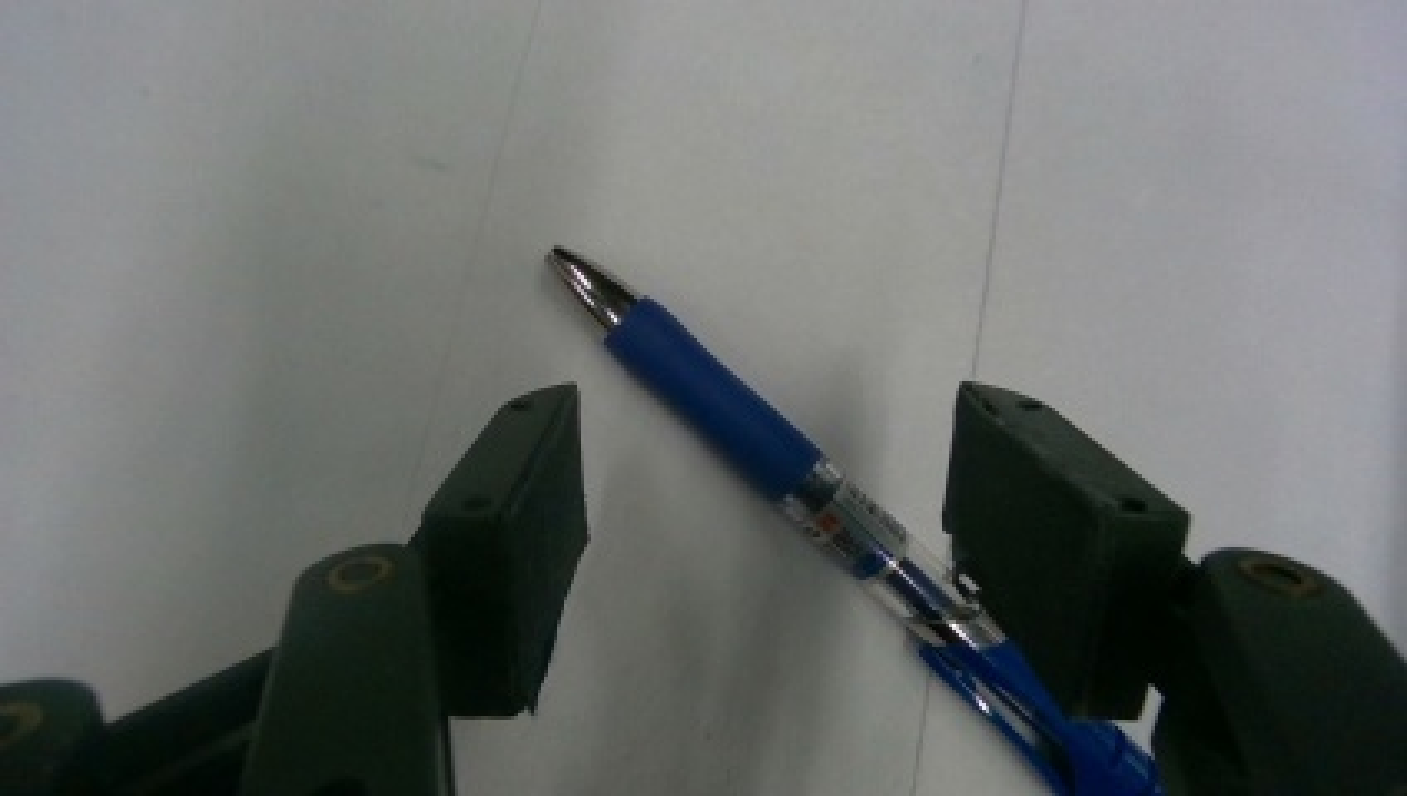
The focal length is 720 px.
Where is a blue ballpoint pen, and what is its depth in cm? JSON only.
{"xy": [1083, 754], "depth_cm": 11.9}
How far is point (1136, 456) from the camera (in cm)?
13.6
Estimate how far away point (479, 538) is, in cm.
6.7
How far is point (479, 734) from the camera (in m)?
0.114
